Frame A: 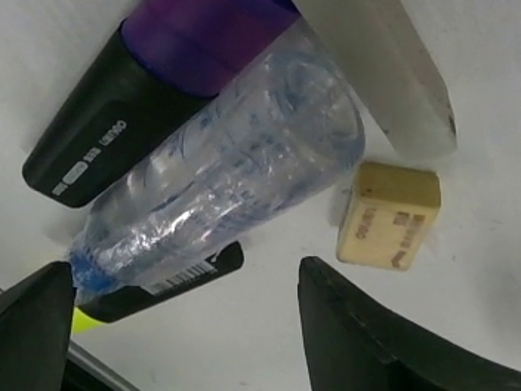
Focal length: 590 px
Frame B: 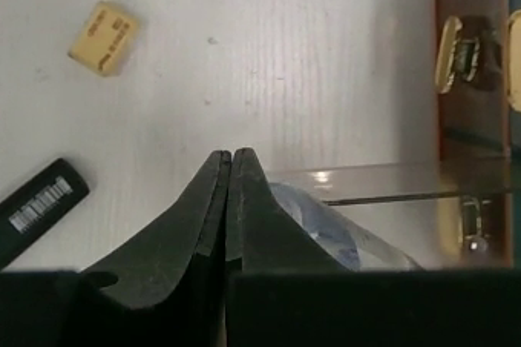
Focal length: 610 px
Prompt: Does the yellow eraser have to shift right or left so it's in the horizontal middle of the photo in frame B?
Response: right

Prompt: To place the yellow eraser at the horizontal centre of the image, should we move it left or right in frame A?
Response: left

